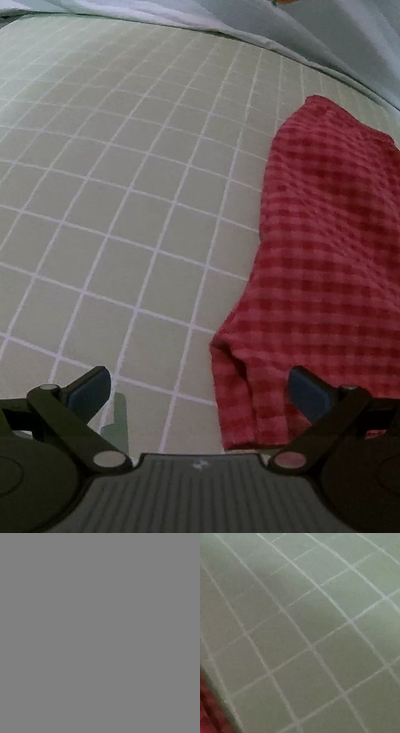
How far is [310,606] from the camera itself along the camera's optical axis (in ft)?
0.719

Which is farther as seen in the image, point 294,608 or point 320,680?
point 294,608

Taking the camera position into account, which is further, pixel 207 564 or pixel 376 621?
pixel 207 564

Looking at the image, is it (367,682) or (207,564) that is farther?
(207,564)

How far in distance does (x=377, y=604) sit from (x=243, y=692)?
0.409 ft

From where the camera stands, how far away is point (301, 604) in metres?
0.223

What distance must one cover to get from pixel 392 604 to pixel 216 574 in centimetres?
18.4

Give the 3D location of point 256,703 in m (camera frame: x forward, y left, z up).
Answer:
(0.185, 0.031, -0.051)

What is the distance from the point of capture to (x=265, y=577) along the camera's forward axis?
253 millimetres

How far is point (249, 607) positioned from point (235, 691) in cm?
8.0

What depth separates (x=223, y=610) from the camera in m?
0.245

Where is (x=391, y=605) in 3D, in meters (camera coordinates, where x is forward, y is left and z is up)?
(0.201, -0.072, 0.025)

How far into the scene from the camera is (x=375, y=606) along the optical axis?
0.669 ft

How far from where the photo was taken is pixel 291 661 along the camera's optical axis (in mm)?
196

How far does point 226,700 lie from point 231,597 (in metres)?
0.105

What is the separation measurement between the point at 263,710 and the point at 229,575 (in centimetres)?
15.4

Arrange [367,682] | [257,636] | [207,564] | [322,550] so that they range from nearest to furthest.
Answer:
1. [367,682]
2. [257,636]
3. [322,550]
4. [207,564]

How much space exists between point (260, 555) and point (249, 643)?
4.28 inches

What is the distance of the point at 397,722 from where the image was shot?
0.506 feet

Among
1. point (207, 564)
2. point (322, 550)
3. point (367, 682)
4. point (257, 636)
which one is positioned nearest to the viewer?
point (367, 682)

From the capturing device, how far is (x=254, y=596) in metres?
0.243

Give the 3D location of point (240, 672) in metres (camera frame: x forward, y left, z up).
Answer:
(0.203, 0.046, -0.030)

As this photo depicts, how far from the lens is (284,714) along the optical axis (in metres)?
0.175
